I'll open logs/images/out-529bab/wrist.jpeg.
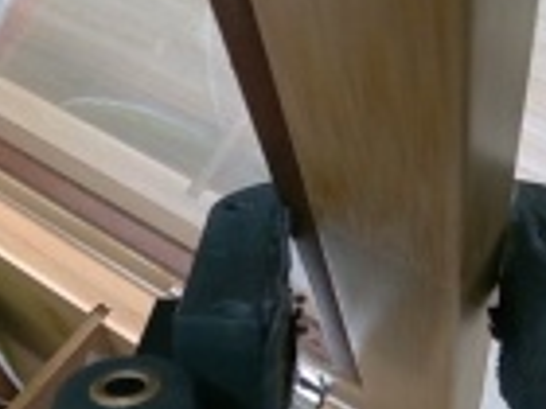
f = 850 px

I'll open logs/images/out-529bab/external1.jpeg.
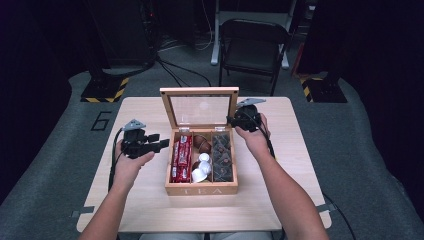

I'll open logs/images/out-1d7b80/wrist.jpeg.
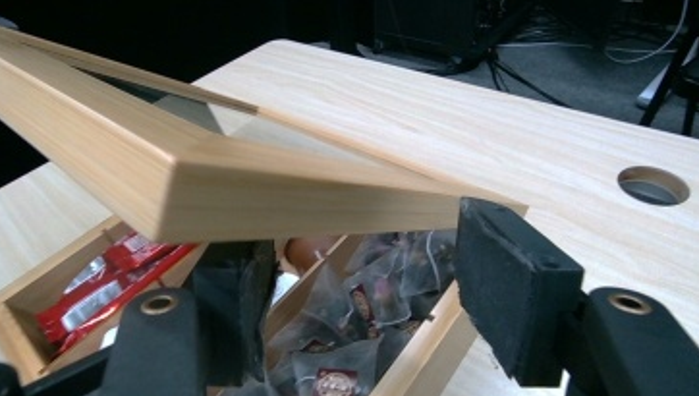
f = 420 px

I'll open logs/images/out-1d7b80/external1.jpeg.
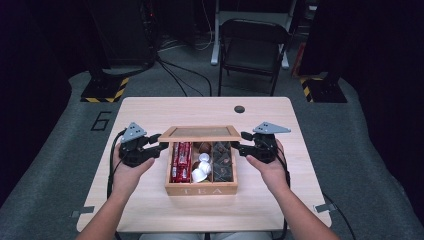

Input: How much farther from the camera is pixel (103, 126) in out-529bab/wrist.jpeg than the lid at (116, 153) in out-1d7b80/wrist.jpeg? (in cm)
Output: 12.0
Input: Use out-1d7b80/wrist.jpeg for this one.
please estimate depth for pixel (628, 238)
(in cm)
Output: 32.2
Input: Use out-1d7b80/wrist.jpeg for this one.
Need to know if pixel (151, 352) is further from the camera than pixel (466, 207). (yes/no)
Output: no
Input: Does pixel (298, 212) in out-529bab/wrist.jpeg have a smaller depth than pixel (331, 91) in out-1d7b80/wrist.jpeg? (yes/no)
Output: yes
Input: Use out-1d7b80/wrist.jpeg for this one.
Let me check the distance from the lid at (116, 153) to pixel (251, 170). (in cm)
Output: 2.2
